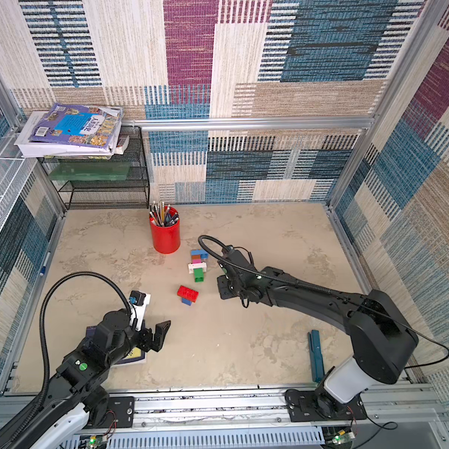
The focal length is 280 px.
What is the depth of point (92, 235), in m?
1.149
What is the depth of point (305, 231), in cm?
114.7
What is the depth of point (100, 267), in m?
1.052
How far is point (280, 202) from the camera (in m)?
1.279
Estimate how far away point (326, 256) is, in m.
1.061
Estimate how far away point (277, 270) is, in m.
0.647
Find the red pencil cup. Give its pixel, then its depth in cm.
(166, 240), 103.1 cm
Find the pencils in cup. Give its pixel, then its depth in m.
(161, 214), 1.025 m
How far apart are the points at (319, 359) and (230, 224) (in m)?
0.571
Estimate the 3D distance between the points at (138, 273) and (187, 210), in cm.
35.7
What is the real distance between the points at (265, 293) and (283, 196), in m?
0.749
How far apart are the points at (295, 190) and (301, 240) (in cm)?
24.7
